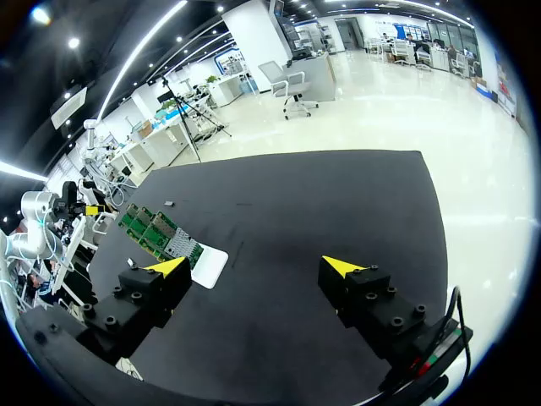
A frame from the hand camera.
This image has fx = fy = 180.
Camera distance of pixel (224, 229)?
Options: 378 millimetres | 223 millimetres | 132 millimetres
378 millimetres

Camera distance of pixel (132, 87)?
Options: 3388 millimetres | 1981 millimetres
3388 millimetres

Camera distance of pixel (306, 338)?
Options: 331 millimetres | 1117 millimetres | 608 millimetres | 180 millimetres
180 millimetres

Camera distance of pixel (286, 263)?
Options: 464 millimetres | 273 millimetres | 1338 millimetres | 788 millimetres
273 millimetres

